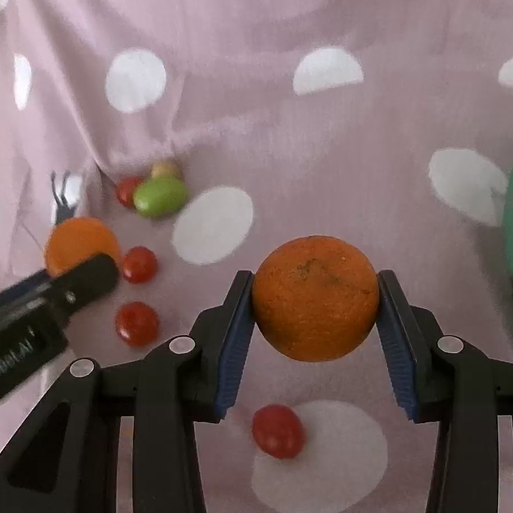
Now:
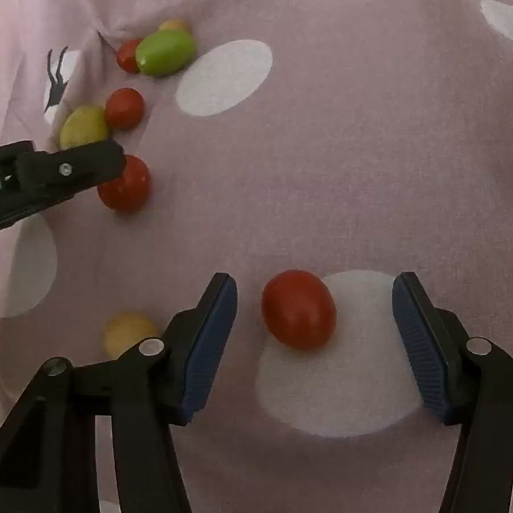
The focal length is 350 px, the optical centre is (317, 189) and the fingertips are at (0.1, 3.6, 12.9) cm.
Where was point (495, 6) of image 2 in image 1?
[444, 160]
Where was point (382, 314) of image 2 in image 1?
[338, 432]
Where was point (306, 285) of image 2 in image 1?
[283, 414]
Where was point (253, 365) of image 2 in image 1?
[247, 467]
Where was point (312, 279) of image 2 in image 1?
[287, 410]
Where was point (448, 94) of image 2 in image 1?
[399, 251]
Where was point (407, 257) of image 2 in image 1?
[360, 390]
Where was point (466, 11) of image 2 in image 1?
[417, 173]
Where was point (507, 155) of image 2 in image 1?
[442, 311]
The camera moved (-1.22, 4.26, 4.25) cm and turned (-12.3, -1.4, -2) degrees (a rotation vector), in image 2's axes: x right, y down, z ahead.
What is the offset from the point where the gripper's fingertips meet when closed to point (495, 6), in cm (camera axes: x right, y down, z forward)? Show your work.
Match in image 1: (444, 160)
Lens distortion: too large to triangulate
Depth ~ 15.4 cm
Right of the camera ~ 9.8 cm
Down from the camera ~ -10.0 cm
From the fingertips = (right, down, depth) - fingertips = (9.8, -10.0, 15.4) - (0.1, 3.6, 12.9) = (9.7, -13.6, 2.5) cm
Between the fingers? no
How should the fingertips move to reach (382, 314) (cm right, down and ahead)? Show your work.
Match in image 1: (338, 432)
Lens distortion: large, but it mostly cancels out here
With the camera's turn undone = (338, 432) rotated by (12.3, 1.4, 2) degrees = (337, 335)
Disparity in x = 337 - 382 = -45 px
Pixels from centre = 337 - 317 = 20 px
Depth = (focal length * move right - pixels from centre * move ahead) / disparity = (350 * (-1.22) - 20 * 4.25) / (-45) = (-427 - 85) / (-45) = -512 / (-45) = 11.4 cm
Right of the camera ~ 2.3 cm
Down from the camera ~ 4.4 cm
From the fingertips = (right, down, depth) - fingertips = (2.3, 4.4, 11.4) - (0.1, 3.6, 12.9) = (2.2, 0.8, -1.5) cm
Between the fingers? maybe
